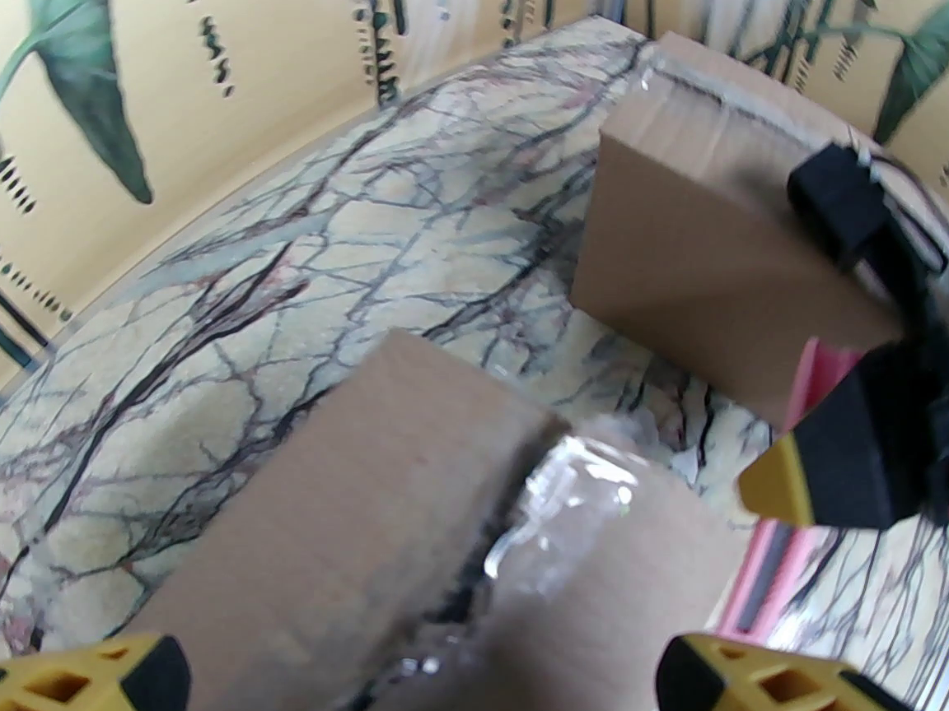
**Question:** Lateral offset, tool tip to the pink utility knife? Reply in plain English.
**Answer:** Approximately 15.5 cm to the right.

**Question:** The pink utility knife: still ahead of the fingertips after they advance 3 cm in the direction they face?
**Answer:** yep

